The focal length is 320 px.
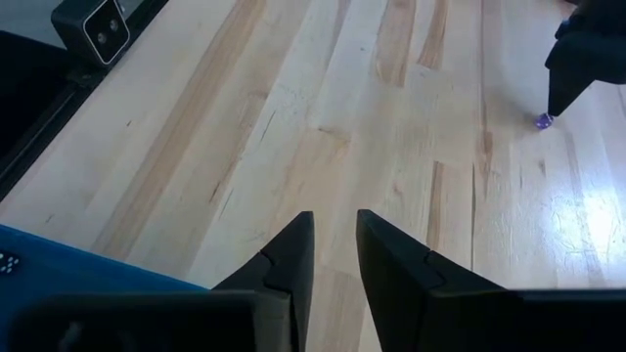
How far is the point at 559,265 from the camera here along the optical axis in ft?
0.969

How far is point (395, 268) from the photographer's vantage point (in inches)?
2.78

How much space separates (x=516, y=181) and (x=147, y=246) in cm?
35.2

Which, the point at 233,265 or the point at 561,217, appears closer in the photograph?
the point at 233,265

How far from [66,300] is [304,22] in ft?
1.270

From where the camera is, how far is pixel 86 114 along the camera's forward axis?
0.868ft

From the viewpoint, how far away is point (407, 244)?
0.078 metres

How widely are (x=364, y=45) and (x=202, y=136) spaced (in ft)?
0.722

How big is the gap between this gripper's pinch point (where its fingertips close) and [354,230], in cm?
16.4

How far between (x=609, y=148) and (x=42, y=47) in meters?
0.620

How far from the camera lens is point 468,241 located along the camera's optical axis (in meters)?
0.287

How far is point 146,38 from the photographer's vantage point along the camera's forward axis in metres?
0.313

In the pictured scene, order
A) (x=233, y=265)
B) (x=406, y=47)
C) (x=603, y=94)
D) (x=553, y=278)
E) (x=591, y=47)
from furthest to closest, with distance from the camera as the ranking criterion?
(x=603, y=94) → (x=406, y=47) → (x=553, y=278) → (x=591, y=47) → (x=233, y=265)

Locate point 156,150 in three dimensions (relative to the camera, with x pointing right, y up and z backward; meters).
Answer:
(-0.129, 0.020, -0.264)

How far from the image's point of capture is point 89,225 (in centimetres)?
22.8

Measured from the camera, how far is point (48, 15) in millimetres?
298

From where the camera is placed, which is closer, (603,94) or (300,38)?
(300,38)

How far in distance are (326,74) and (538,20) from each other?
0.386 metres

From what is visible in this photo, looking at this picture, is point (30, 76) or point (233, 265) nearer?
point (233, 265)

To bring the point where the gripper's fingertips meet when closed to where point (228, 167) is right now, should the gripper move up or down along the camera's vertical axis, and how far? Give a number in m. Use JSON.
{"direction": "up", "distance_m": 0.024}

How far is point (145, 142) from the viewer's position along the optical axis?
0.868 feet

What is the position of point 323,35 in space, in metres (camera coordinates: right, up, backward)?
(0.014, 0.161, -0.368)

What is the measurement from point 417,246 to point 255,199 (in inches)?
7.85

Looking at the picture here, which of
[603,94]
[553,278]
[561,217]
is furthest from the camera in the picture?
[603,94]

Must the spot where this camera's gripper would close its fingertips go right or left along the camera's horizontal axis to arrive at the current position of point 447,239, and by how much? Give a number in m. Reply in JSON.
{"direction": "right", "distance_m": 0.112}

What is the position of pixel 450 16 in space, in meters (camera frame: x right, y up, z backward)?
(0.194, 0.221, -0.439)

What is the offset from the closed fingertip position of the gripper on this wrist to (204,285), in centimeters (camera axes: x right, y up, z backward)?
(-8.6, -6.0, -11.7)
